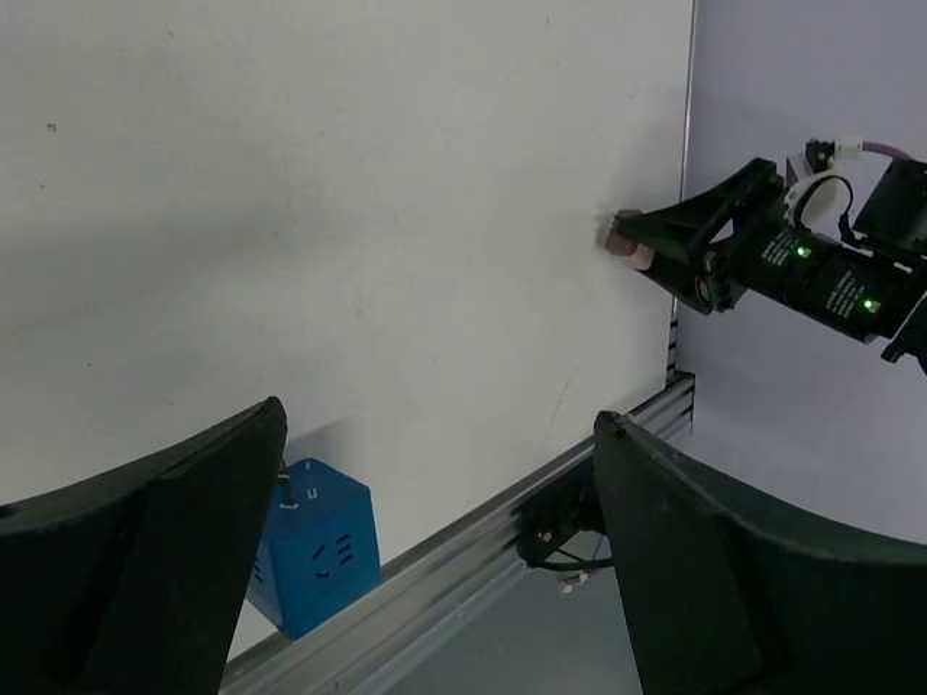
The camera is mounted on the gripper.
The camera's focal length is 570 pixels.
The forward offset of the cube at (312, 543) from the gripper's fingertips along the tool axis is 19 millimeters.
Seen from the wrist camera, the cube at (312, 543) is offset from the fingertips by 66 millimeters to the left.
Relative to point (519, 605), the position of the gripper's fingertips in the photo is higher.
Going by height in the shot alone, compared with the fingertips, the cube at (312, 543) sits lower.
